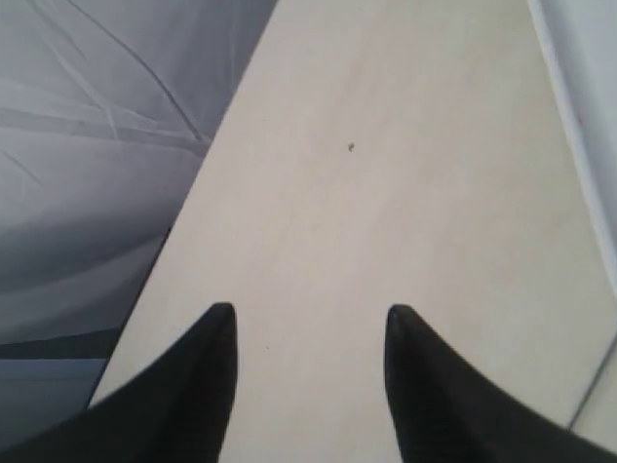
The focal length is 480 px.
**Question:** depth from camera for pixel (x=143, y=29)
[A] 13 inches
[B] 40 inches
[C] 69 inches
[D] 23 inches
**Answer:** [D] 23 inches

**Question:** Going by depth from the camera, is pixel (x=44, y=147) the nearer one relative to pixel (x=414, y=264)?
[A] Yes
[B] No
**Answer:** [B] No

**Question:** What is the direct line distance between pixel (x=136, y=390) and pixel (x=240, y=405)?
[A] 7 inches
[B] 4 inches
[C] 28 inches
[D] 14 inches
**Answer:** [D] 14 inches

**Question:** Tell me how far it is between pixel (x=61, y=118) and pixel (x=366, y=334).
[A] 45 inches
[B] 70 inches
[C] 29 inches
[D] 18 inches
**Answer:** [D] 18 inches

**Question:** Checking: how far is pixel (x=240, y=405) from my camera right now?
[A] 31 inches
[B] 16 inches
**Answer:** [B] 16 inches

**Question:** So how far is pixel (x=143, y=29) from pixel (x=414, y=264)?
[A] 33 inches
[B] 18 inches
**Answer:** [B] 18 inches

